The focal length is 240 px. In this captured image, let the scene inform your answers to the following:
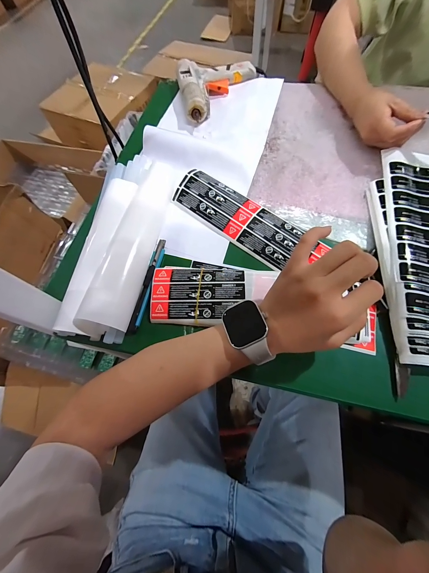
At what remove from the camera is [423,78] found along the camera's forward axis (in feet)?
1.809

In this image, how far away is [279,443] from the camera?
430 millimetres

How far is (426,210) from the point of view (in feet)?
1.047

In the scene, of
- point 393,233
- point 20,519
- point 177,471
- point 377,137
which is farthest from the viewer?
point 177,471

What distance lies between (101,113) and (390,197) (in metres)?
0.460

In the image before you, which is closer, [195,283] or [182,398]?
[182,398]

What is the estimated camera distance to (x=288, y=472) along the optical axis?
0.399 meters

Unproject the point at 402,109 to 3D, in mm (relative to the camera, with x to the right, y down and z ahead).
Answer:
(272, -255, 346)

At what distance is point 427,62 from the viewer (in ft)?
1.706

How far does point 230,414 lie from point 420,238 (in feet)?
2.475

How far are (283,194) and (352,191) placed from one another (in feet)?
0.338

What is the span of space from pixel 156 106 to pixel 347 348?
575mm

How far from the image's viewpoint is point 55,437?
23.1cm

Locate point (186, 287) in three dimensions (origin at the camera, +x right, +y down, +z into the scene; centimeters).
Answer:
(-3.7, 0.1, 31.0)

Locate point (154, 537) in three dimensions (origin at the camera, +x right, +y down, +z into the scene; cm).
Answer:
(-9.1, 37.7, 36.0)

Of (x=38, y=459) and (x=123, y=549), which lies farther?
(x=123, y=549)

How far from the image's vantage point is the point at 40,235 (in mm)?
1045

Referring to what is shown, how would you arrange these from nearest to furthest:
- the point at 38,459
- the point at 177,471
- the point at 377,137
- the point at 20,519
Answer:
the point at 20,519 → the point at 38,459 → the point at 377,137 → the point at 177,471

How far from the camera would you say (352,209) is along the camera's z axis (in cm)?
35.1

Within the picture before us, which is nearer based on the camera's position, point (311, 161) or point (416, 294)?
point (416, 294)

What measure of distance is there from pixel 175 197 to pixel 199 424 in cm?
43.9

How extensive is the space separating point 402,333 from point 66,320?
38.5 centimetres

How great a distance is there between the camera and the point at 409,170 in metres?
0.346
